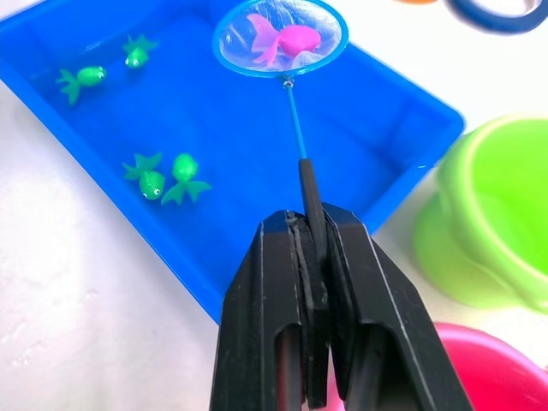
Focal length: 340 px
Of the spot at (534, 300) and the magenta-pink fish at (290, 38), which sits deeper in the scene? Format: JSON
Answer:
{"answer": "magenta-pink fish at (290, 38)"}
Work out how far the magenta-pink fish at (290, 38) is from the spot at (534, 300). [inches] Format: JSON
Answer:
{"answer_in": 6.6}
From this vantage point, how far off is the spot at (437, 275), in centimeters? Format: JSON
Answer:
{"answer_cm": 21.6}
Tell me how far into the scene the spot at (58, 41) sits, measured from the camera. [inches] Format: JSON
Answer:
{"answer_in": 10.2}
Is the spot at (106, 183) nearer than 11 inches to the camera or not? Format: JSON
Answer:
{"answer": true}
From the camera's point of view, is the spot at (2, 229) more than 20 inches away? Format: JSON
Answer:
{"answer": false}
